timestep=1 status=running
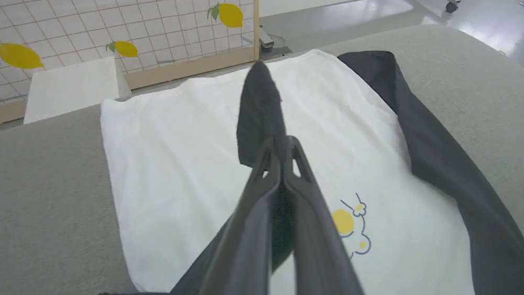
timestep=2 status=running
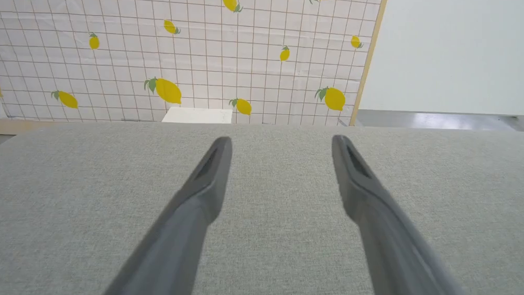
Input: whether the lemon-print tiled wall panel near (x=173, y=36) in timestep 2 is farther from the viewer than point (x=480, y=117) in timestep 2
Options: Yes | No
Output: No
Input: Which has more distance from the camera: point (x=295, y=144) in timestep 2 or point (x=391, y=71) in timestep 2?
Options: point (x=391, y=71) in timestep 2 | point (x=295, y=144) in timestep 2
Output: point (x=391, y=71) in timestep 2
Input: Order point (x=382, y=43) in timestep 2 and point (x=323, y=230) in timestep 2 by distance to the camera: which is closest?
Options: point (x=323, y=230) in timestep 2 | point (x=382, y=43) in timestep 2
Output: point (x=323, y=230) in timestep 2
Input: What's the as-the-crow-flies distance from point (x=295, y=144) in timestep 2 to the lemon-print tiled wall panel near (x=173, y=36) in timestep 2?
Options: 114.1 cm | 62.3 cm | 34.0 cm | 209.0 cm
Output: 62.3 cm
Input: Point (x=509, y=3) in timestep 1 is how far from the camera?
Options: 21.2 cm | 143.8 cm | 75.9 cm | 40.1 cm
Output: 143.8 cm
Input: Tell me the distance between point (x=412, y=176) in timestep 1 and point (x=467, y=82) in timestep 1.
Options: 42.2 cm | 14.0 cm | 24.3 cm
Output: 24.3 cm
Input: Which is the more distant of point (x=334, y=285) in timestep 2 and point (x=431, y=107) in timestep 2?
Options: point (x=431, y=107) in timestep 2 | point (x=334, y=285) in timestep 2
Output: point (x=431, y=107) in timestep 2
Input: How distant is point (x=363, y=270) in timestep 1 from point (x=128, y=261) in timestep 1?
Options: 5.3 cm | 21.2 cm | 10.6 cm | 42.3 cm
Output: 21.2 cm
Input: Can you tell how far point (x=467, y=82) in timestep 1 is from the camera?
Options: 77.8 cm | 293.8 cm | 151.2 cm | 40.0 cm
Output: 40.0 cm
